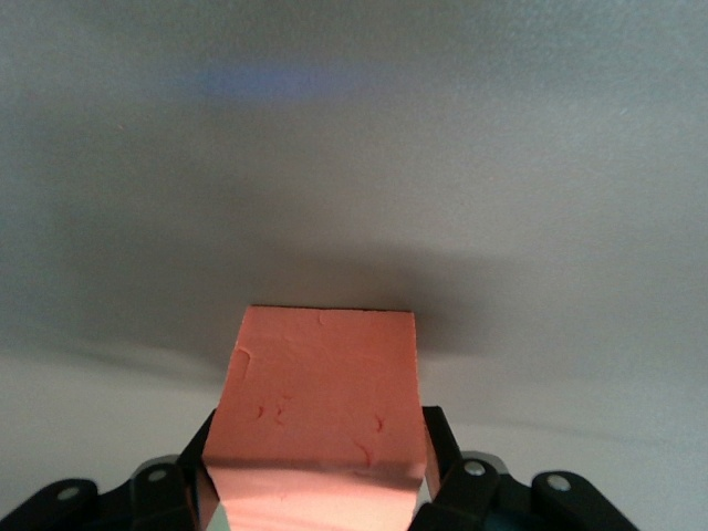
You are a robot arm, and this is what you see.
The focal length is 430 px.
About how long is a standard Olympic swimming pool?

50 metres

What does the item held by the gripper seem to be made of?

It seems to be made of foam, with small nicks and dents in its surface.

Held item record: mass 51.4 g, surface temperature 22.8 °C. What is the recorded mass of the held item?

The recorded mass of the held item is 51.4 g.

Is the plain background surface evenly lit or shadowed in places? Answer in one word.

Shadowed

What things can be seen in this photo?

A block held between two black gripper fingers with metal screws, in front of a plain grey surface.

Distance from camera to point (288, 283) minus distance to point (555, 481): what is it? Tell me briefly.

Roughly 5 cm farther from the camera.

